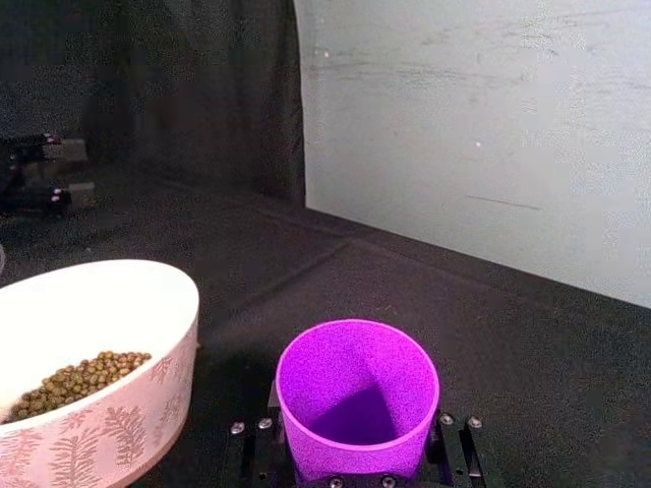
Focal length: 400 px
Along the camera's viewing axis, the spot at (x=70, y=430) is 5.9 inches out.
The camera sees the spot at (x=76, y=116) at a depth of 28.2 inches.
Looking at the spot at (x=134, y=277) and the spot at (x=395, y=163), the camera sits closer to the spot at (x=134, y=277).
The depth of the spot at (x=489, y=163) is 25.4 inches.
